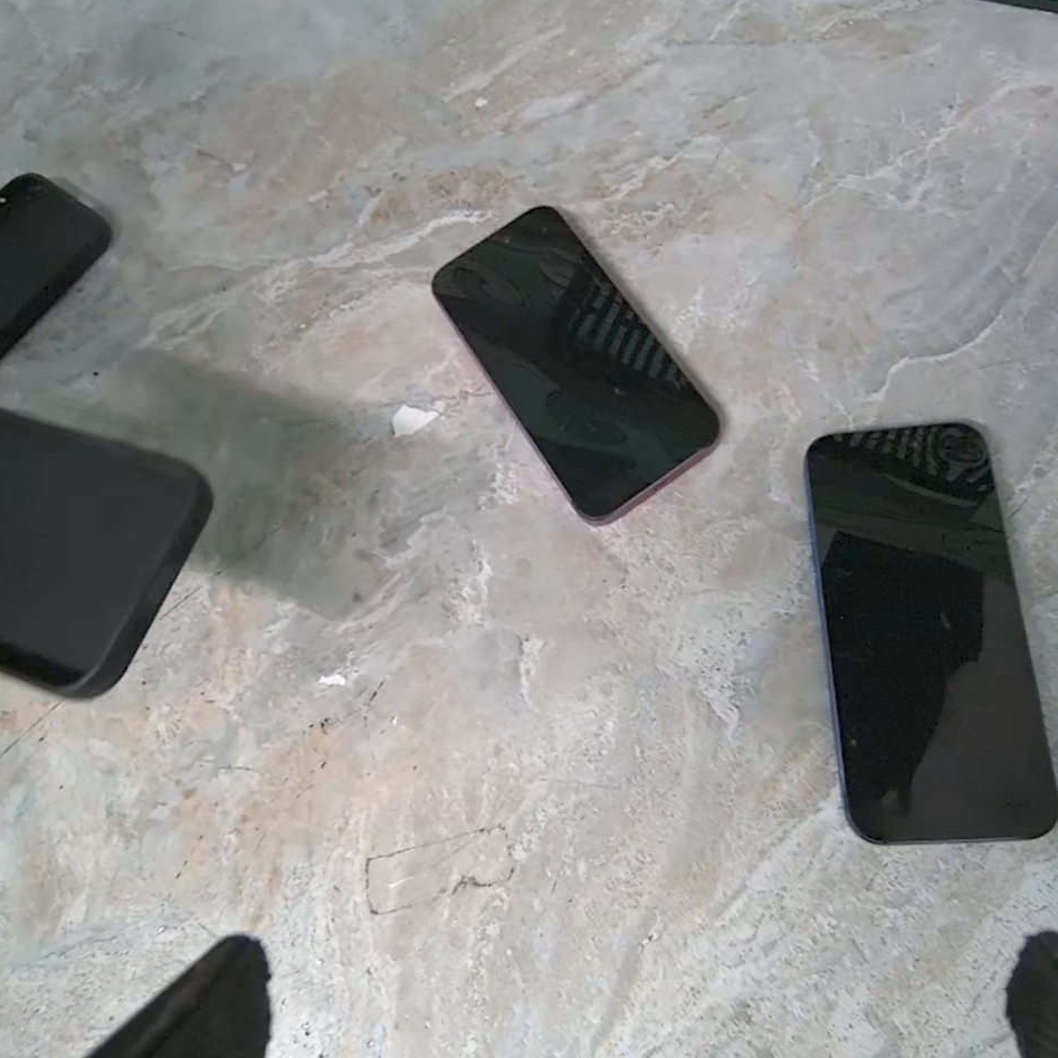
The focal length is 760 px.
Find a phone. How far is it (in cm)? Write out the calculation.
Pixel: (613, 411)
Edges: (510, 406), (640, 315)
Size in pixels = √((640 − 510)² + (406 − 315)²) = 159 px
Actual size ≈ 6.9 cm
Distance = focal length × actual size / size in pixels = 760 × 6.9 / 159 = 33.0 cm
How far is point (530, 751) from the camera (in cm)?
28.6
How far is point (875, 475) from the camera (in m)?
0.299
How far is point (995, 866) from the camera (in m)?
0.257
